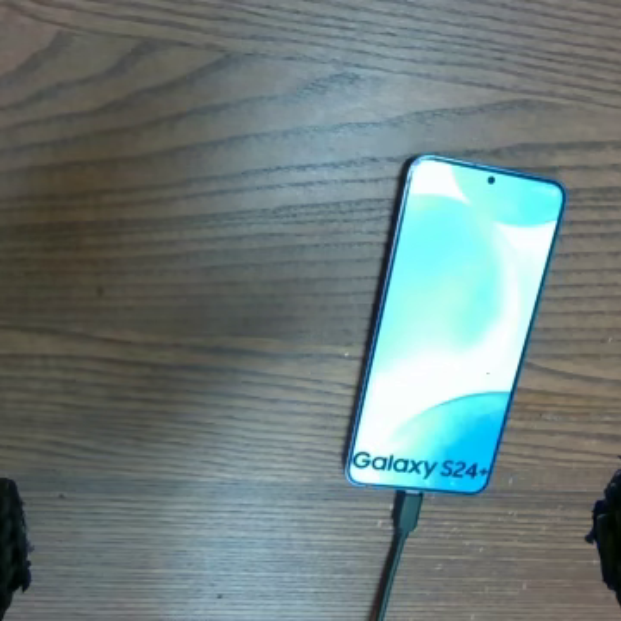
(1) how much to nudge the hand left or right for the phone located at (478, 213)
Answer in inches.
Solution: right by 3.1 in
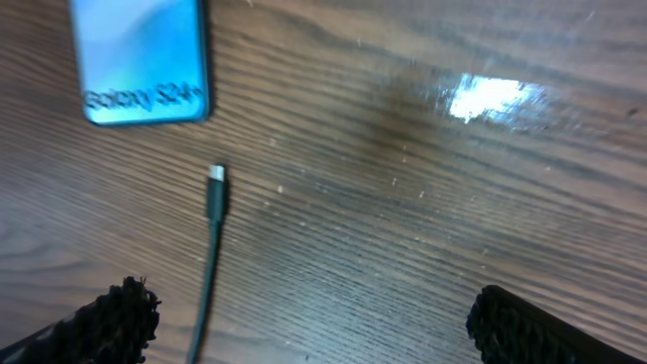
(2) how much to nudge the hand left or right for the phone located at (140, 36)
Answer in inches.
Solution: left by 3.5 in
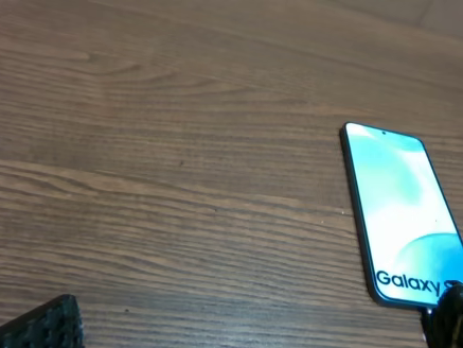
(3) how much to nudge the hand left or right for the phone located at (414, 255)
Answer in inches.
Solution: right by 4.2 in
